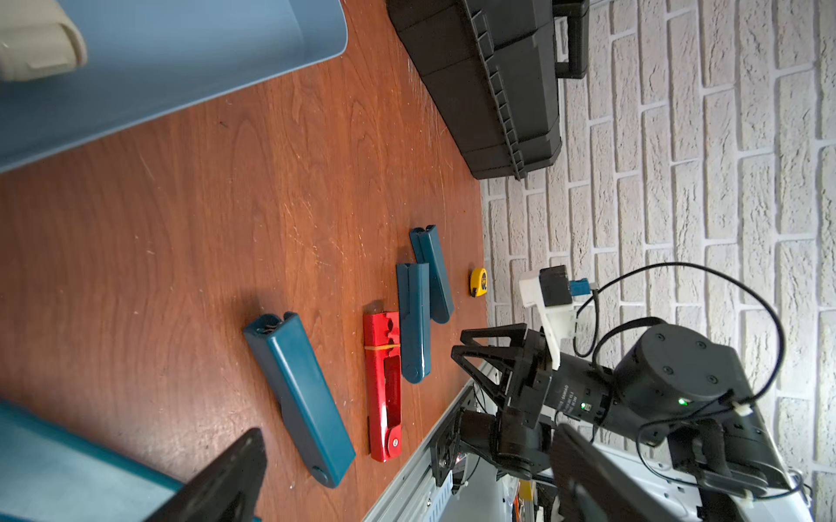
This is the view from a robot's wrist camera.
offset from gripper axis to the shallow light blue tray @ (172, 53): 13.8 cm left, 11.6 cm up
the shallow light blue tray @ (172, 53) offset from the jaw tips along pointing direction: 14.1 cm
